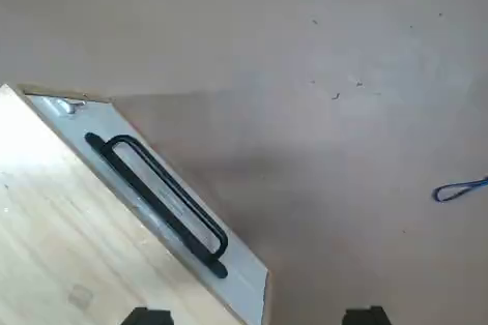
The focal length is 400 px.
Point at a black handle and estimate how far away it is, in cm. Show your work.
Position in the image: (209, 259)
Opposite edges: (152, 208), (179, 183)
Size in pixels = √((179 - 152)² + (208 - 183)²) = 37 px
Actual size ≈ 3.9 cm
Depth = focal length · actual size / size in pixels = 400 · 3.9 / 37 = 42.2 cm
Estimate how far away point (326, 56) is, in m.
0.544
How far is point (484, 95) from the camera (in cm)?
55.2
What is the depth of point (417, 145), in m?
0.564
